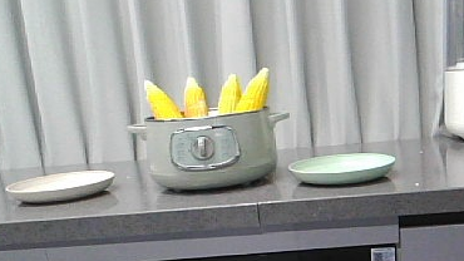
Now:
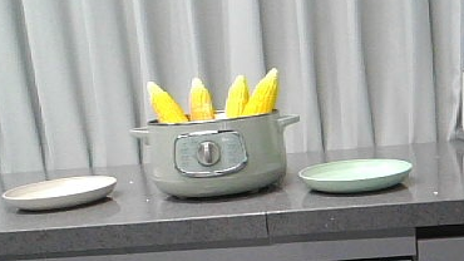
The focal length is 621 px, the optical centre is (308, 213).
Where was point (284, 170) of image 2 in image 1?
[274, 164]
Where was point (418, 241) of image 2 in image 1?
[400, 229]
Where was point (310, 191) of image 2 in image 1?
[299, 183]
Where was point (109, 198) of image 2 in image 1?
[107, 192]
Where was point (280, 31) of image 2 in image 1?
[270, 32]
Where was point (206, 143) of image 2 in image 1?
[201, 138]
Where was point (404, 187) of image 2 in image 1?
[388, 179]
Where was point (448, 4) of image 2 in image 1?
[431, 6]
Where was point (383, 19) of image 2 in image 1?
[369, 21]
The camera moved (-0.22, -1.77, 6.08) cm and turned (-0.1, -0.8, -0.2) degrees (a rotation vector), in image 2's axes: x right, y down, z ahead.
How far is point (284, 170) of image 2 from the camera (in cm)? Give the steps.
Match in image 1: (274, 164)
Lens distortion: small
Without the rotation = (274, 164) rotated by (0.1, 0.8, 0.2) degrees = (283, 163)
Disparity in y = 163 - 170 = -7 px, too small to triangulate
Depth ≈ 114.5 cm
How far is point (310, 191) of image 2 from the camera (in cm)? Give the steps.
Match in image 1: (299, 183)
Lens distortion: small
Without the rotation = (299, 183) rotated by (0.1, 0.8, 0.2) degrees = (308, 182)
Disparity in y = 182 - 191 = -9 px, too small to triangulate
Depth ≈ 108.1 cm
